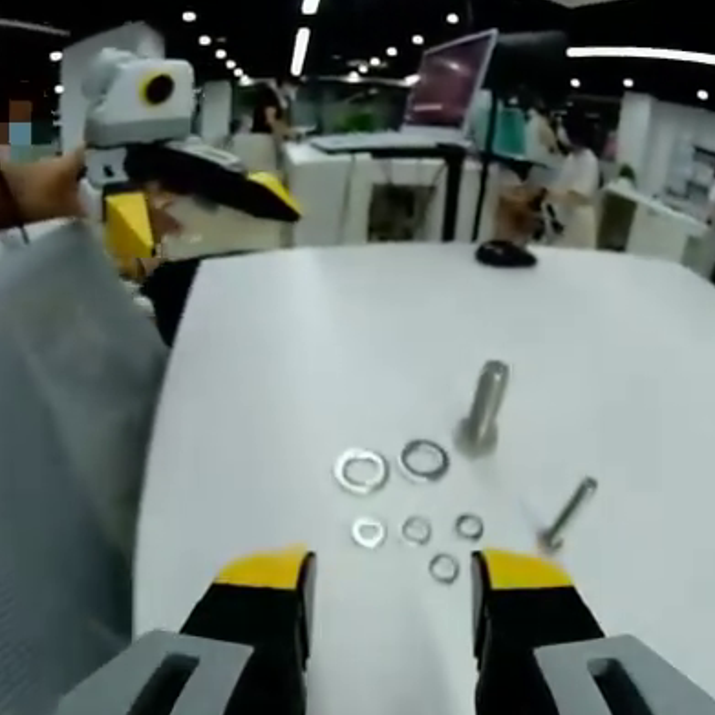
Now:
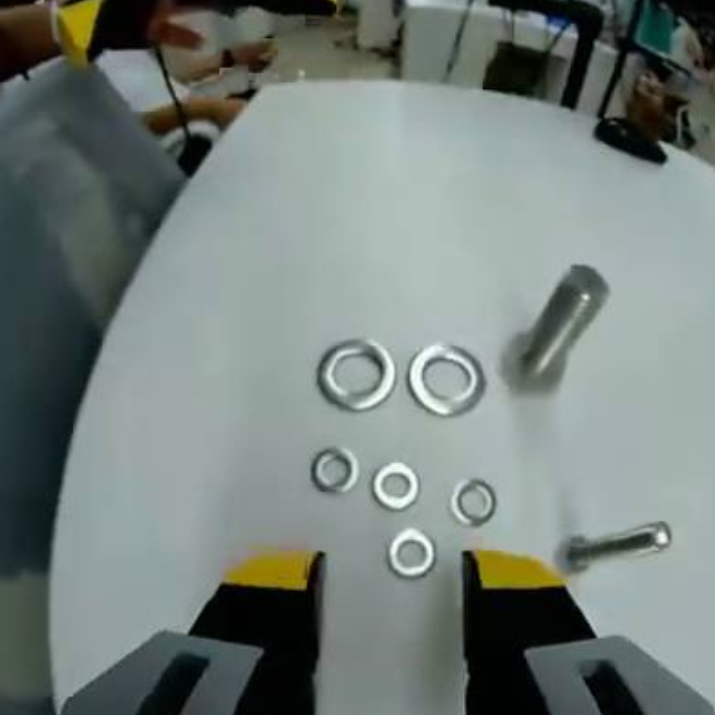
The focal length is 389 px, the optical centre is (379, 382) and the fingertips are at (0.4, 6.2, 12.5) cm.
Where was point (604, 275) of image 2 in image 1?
[506, 361]
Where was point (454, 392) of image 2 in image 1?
[429, 466]
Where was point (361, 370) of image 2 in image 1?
[362, 468]
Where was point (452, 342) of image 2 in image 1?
[417, 437]
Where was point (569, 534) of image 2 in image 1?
[539, 530]
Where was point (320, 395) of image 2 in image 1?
[339, 489]
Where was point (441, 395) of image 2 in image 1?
[421, 471]
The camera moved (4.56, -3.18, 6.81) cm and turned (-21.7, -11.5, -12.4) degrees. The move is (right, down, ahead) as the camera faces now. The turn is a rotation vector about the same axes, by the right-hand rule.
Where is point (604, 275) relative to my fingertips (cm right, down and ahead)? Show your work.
Same point in image 1: (506, 361)
Lens distortion: too large to triangulate
Estimated depth ≈ 21.8 cm
Right of the camera ≈ 14.7 cm
Down from the camera ≈ -7.1 cm
Offset = (right, down, depth) - fingertips = (14.7, -7.1, 21.8) - (0.4, 6.2, 12.5) = (14.3, -13.3, 9.3) cm
Is that point where the fingertips would close? no
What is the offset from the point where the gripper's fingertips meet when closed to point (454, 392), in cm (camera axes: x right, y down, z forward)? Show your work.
Same point in image 1: (429, 466)
Lens distortion: small
Without the rotation = (429, 466) rotated by (21.7, 11.5, 12.4) degrees = (507, 336)
Parallax in y = 336 - 392 = -56 px
Pixels from centre = 336 - 382 = -46 px
Depth = (focal length · move down - pixels from centre · move ahead) / parallax = (389 · (-3.18) - (-46) · 6.81) / (-56) = (-1237.02 - (-313.26)) / (-56) = -923.76 / (-56) = 16.5 cm
Right of the camera = (x - centre x) · depth / focal length = (454 - 379) · 16.5 / 389 = 3.2 cm
Down from the camera = (y - centre y) · depth / focal length = (392 - 382) · 16.5 / 389 = 0.4 cm
Offset = (right, down, depth) - fingertips = (3.2, 0.4, 16.5) - (0.4, 6.2, 12.5) = (2.8, -5.8, 4.0) cm
Is that point where the fingertips would close? no
